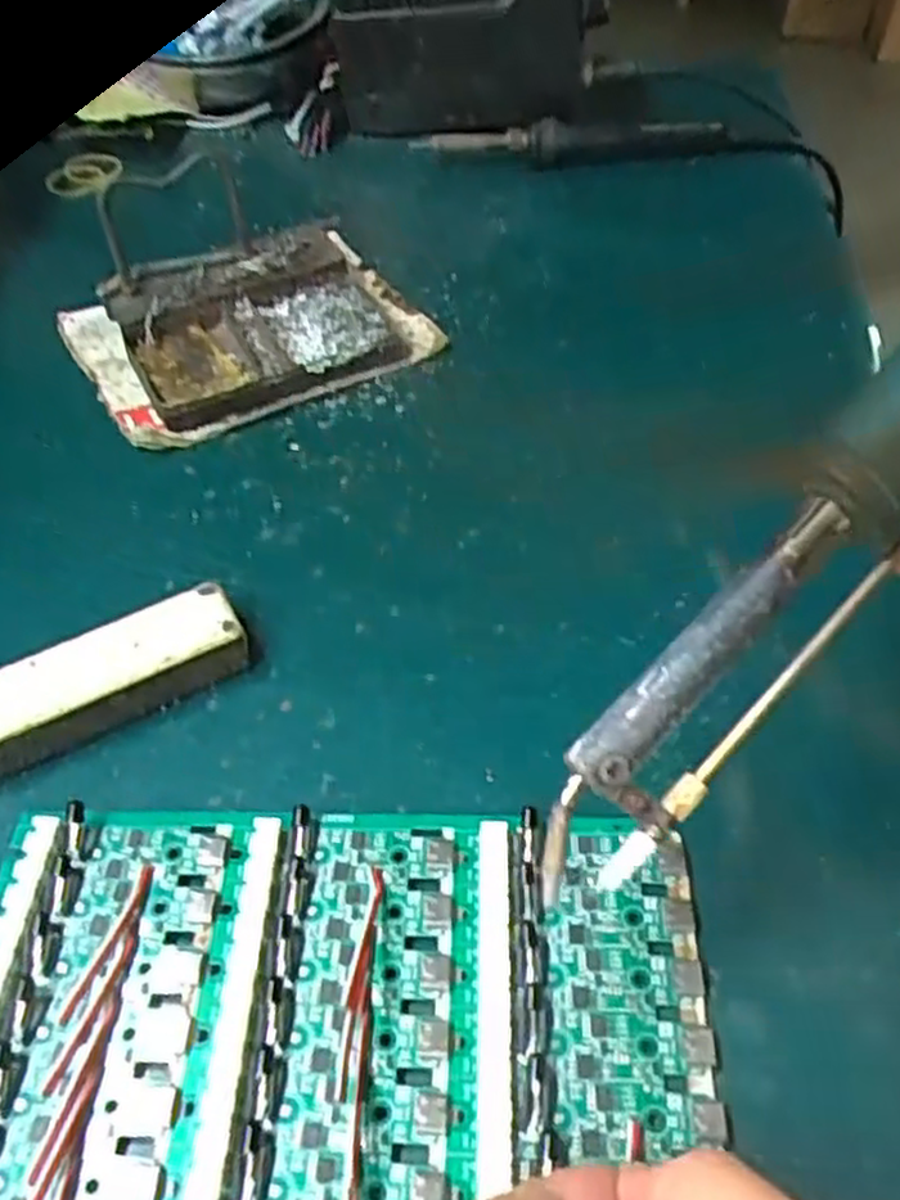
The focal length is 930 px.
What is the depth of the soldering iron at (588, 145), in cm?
55.1
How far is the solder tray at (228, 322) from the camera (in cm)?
43.0
